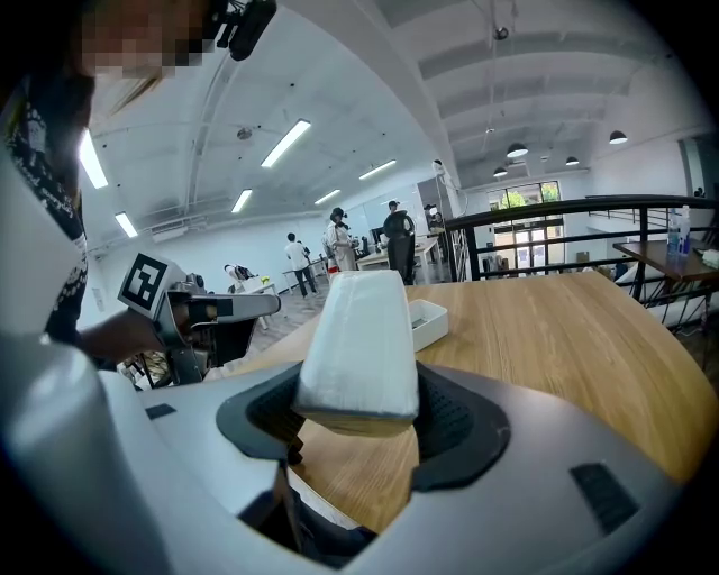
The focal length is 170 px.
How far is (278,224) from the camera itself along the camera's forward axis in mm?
5427

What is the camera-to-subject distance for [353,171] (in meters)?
4.97

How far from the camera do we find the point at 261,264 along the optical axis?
4.89 meters

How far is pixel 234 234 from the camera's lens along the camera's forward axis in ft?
14.52

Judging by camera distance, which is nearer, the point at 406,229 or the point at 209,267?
the point at 406,229

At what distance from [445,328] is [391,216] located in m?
0.86

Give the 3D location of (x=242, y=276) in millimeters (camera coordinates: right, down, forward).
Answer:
(-2652, -116, 3375)

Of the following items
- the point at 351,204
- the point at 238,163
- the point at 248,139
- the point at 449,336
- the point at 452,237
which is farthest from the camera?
the point at 351,204

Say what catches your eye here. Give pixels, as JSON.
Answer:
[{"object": "black railing", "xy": [583, 213]}]

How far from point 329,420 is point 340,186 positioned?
6579 mm

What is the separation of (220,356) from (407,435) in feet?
0.95

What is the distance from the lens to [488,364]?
274 mm

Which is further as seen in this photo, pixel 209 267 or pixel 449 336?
pixel 209 267

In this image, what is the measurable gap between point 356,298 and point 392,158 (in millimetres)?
5715

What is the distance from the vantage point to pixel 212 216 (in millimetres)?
3936

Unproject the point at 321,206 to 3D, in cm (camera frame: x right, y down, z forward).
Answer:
(-148.4, -293.7, 617.4)

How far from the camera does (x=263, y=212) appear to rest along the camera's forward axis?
5.08 metres

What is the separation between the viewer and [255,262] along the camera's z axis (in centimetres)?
478.4
